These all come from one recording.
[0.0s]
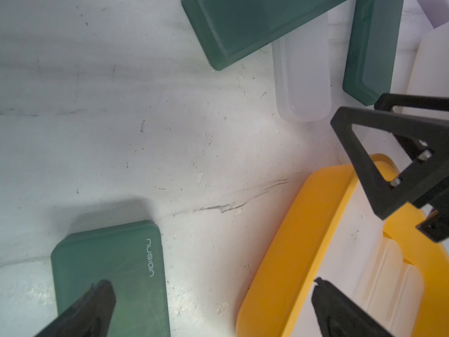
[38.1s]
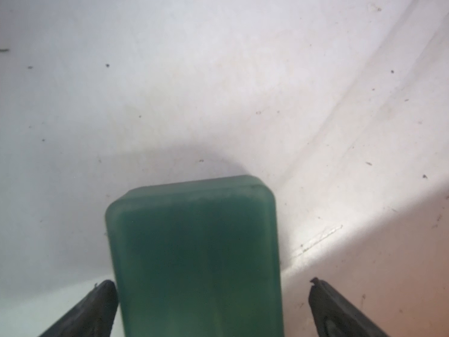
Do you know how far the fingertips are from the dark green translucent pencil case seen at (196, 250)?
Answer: 2.9 centimetres
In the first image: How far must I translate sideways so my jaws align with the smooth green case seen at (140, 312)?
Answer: 5.7 centimetres left
